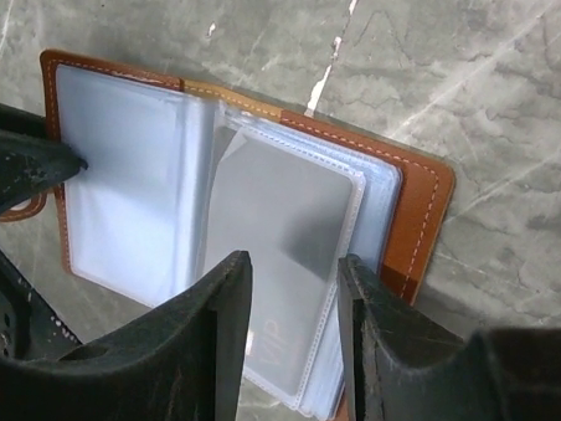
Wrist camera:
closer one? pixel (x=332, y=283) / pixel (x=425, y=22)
Pixel (x=425, y=22).

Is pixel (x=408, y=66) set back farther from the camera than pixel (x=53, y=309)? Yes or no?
No.

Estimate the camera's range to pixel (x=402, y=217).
13.8 cm.

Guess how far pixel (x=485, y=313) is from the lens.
13.5 cm.

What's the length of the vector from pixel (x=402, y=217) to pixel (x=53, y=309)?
25.2 cm.

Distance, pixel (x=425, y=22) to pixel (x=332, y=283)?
8.3 cm.

